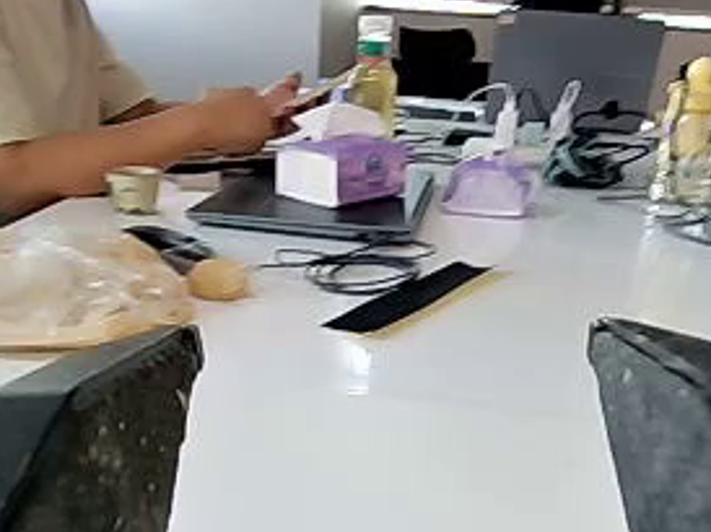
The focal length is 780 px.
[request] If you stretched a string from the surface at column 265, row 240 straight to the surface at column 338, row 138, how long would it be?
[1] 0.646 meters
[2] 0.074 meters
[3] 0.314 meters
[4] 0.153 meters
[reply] 4
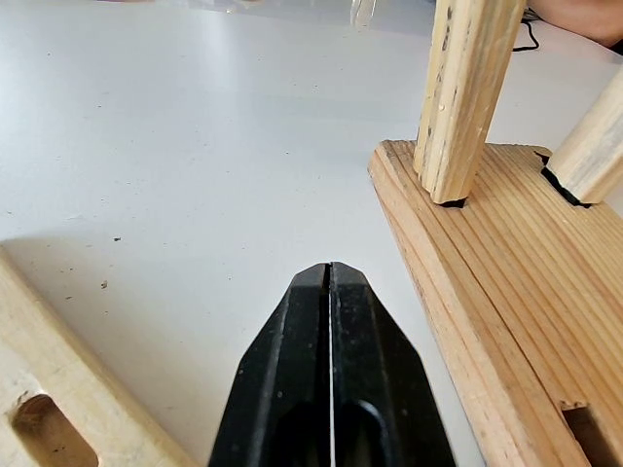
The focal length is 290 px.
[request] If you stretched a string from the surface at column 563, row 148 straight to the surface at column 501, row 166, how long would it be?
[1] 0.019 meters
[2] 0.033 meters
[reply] 2
